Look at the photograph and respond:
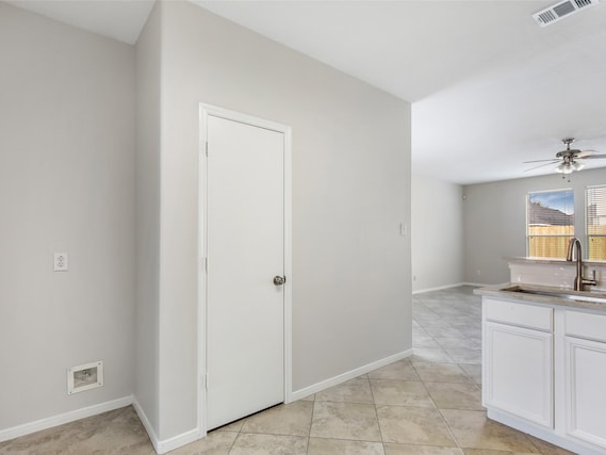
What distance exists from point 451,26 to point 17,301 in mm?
3424

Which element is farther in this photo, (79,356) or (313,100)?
(313,100)

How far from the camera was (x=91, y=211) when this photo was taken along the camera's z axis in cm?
227

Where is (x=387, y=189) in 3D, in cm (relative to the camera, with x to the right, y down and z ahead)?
(85, -39, 330)

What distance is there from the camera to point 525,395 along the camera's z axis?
2.10m

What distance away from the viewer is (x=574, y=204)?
728 centimetres

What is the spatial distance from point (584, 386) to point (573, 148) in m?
5.11

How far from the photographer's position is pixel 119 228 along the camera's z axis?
2.37m

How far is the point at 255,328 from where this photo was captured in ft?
7.50

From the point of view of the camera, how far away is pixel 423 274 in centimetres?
770

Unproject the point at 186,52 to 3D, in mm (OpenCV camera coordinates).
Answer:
(-722, -1085, 1991)

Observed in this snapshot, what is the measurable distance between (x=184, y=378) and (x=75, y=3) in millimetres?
2452

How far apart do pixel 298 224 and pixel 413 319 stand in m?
3.47

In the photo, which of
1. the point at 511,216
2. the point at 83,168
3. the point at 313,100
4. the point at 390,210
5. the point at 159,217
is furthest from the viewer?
the point at 511,216

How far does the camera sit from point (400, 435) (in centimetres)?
210

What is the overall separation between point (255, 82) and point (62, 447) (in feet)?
8.66

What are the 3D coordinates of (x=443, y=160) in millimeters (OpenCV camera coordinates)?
(2666, -1277, 6252)

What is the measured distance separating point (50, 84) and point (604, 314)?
366cm

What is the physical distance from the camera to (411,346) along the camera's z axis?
3.54 meters

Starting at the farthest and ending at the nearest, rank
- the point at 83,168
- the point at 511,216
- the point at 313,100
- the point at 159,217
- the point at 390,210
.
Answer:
the point at 511,216, the point at 390,210, the point at 313,100, the point at 83,168, the point at 159,217

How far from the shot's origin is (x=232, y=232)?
7.14ft

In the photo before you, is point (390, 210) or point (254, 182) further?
point (390, 210)

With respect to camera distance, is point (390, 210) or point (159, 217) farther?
point (390, 210)
